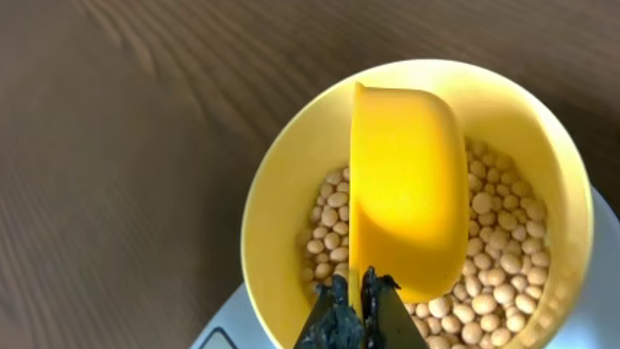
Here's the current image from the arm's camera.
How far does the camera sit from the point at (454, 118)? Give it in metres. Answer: It's 0.12 metres away.
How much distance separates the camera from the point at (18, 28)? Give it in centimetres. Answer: It's 49 centimetres away.
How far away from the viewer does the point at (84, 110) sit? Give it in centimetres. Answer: Somewhere near 39 centimetres.
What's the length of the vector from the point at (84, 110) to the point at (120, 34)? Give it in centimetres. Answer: Roughly 8 centimetres.
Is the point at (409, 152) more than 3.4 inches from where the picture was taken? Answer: yes
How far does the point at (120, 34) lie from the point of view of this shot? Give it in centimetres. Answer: I'd say 41 centimetres.
